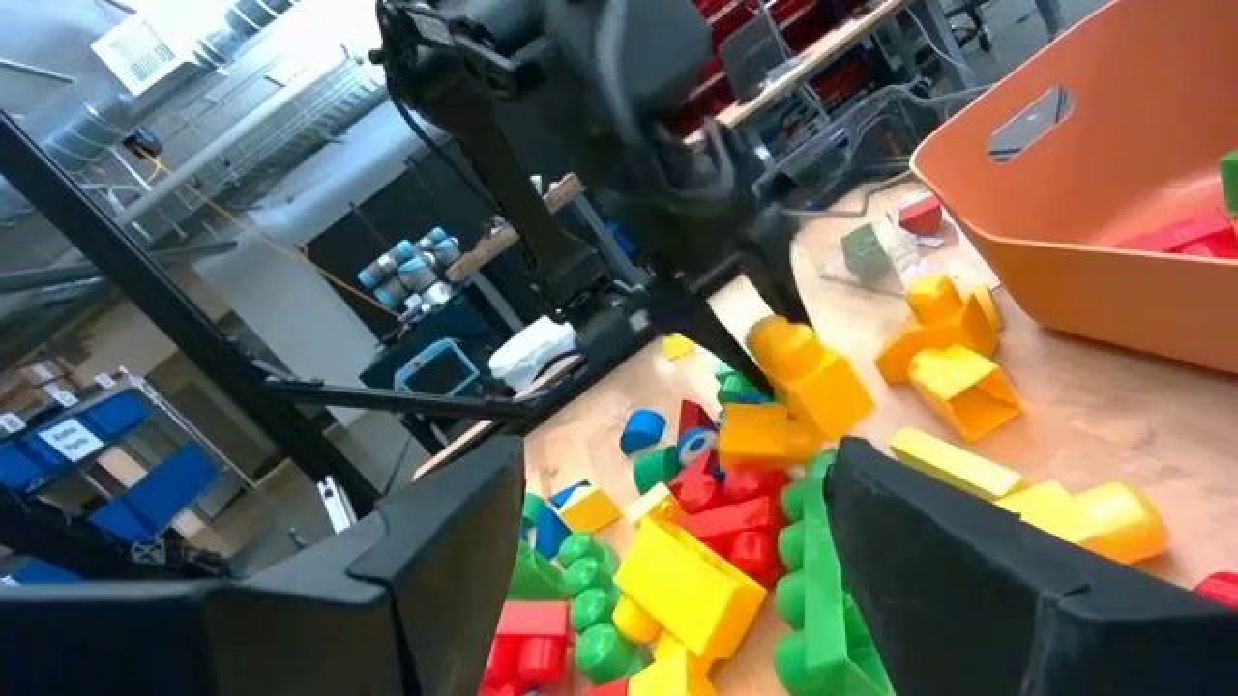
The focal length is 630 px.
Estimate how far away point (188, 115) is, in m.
3.603
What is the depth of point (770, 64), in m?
3.147
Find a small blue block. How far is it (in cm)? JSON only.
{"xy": [647, 424], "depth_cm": 55.0}
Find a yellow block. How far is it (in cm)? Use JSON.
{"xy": [677, 579], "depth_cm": 30.8}
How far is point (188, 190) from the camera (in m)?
3.922
